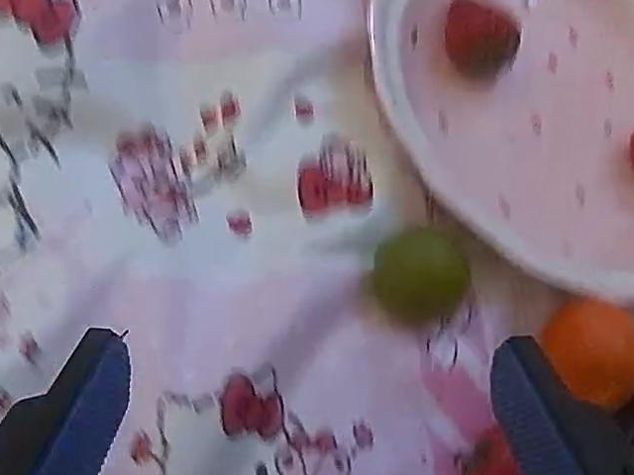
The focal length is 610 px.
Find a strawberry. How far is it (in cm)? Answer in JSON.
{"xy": [477, 33], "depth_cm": 24.1}
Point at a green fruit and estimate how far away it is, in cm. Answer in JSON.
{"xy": [422, 269], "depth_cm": 19.0}
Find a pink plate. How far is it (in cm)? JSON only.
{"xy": [527, 153], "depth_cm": 24.8}
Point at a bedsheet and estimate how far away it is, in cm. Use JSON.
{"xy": [32, 73], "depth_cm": 20.5}
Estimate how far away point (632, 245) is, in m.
0.231
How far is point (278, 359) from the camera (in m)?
0.181
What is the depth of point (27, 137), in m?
0.205
